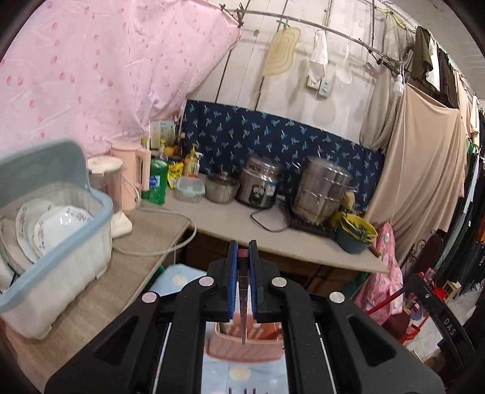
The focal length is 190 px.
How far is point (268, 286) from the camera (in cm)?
7.7
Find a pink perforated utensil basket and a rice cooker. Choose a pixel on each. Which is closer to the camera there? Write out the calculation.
Pink perforated utensil basket: at (242, 348), depth ≈ 27.1 cm
Rice cooker: at (258, 188), depth ≈ 96.5 cm
Depths: 27.1 < 96.5
Closer: pink perforated utensil basket
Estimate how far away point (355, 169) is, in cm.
110.9
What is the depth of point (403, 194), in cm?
96.7
